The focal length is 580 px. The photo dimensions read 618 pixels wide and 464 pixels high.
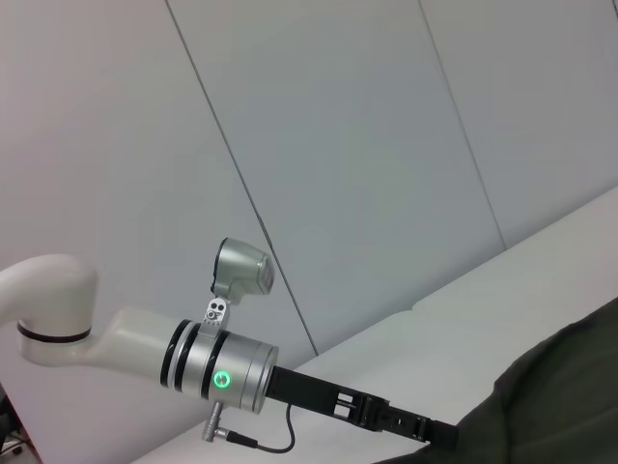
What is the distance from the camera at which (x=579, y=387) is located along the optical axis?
52.9 cm

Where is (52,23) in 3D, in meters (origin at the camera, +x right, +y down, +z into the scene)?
(-0.334, -0.269, 0.754)

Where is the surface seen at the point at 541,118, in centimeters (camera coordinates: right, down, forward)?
(39.9, -20.4, 103.6)

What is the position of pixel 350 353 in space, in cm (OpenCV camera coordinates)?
(5.2, 17.1, 84.3)

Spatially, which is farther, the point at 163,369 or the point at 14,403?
the point at 14,403

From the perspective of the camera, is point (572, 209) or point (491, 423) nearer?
point (491, 423)

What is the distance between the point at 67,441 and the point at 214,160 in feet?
1.405

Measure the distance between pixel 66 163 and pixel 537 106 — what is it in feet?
2.533

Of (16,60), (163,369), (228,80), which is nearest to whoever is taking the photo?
(163,369)

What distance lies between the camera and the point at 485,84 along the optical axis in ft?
3.265

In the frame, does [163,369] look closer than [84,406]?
Yes

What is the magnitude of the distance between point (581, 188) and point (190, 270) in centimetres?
71.7

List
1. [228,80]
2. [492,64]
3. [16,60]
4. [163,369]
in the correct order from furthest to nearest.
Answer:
[492,64] > [228,80] > [16,60] > [163,369]

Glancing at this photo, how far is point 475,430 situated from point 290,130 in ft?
1.726

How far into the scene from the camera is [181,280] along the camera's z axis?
0.831 metres

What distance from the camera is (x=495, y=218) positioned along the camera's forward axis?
3.351 feet

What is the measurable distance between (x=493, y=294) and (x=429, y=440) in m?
0.383

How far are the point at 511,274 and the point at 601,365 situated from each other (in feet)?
1.111

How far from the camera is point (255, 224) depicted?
86.6 cm

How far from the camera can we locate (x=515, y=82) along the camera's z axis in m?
1.014

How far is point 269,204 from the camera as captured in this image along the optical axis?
0.874m

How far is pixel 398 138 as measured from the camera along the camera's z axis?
0.944 meters

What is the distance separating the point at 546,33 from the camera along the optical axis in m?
1.027
